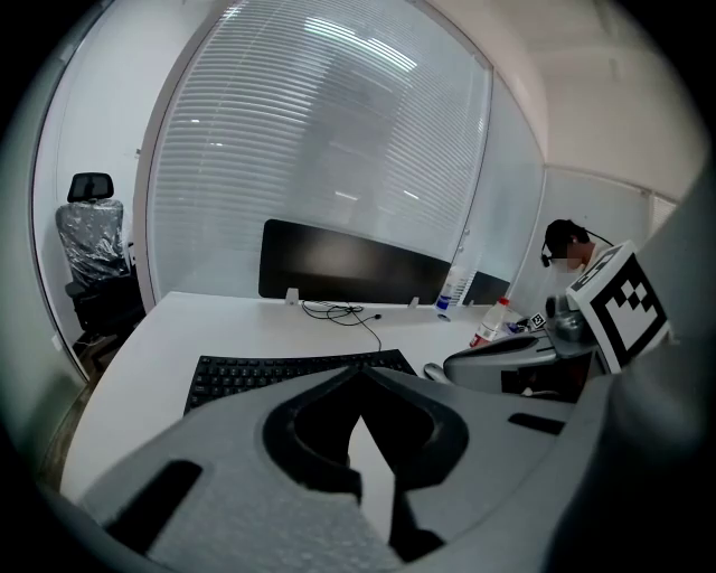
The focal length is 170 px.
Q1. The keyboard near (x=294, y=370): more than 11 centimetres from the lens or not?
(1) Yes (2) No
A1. 1

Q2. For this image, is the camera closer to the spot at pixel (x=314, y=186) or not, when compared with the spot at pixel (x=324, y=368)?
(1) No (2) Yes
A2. 1

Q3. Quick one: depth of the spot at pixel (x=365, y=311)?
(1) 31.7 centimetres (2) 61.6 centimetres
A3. 2

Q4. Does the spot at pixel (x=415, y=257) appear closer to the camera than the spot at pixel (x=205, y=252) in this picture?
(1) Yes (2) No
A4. 2

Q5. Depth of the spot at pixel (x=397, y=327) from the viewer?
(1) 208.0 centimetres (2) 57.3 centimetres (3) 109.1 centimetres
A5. 2

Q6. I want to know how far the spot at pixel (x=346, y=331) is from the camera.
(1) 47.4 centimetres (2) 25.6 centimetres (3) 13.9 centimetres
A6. 1

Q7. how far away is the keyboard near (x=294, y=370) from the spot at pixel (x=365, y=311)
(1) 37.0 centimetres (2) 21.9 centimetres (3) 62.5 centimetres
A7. 1

